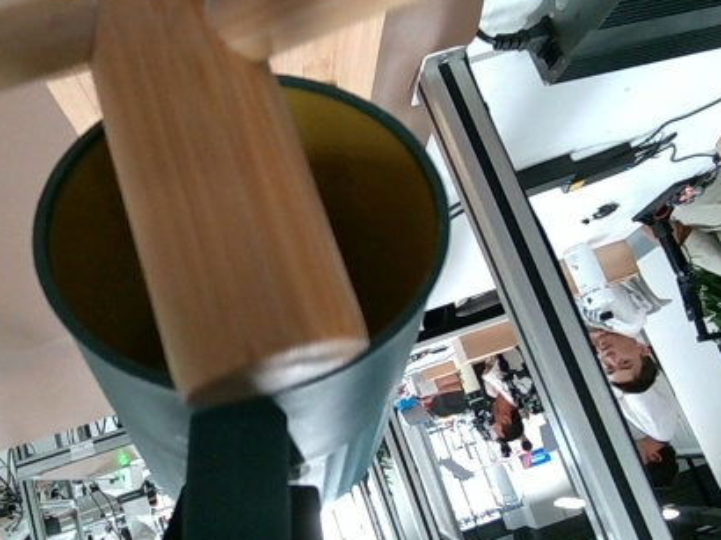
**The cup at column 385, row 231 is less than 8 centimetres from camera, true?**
no

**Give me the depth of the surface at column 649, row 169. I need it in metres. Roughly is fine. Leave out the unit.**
1.24

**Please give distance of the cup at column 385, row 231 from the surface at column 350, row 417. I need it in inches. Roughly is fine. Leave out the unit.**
2

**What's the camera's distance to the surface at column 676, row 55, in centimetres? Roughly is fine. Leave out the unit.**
67

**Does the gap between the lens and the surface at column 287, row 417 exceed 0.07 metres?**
yes

